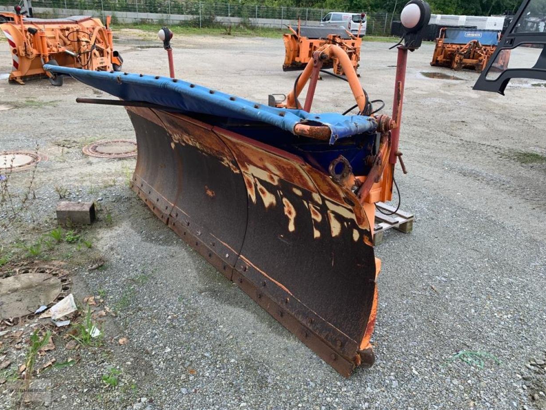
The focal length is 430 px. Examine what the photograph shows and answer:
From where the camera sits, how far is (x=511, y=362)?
251 centimetres

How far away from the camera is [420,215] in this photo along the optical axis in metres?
4.43

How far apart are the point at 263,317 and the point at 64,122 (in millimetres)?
5762

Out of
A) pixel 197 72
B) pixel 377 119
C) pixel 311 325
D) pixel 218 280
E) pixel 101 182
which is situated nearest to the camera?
pixel 377 119

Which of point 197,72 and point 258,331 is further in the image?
point 197,72

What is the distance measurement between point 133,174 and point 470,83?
12.4 metres

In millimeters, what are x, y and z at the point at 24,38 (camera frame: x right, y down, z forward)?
(-5199, -3475, 9055)

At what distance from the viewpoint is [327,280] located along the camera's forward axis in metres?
2.54

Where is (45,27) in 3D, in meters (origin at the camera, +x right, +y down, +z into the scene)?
(-4.95, -3.86, 9.42)

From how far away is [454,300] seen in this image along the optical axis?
3.06m

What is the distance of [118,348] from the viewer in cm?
251

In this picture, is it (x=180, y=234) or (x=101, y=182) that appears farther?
(x=101, y=182)

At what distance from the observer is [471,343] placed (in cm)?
264

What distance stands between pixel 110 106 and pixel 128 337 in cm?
662

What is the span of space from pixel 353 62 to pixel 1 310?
1156cm

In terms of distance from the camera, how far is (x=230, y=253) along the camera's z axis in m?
3.24

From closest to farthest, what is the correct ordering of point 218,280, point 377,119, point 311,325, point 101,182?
point 377,119, point 311,325, point 218,280, point 101,182

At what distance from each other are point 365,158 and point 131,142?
4.60 meters

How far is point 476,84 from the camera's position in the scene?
5407 millimetres

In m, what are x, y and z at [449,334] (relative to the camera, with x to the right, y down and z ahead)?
(1.11, 0.81, 2.71)

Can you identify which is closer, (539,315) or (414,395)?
(414,395)

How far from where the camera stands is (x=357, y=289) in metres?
2.36

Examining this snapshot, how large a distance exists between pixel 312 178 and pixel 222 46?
19318 millimetres
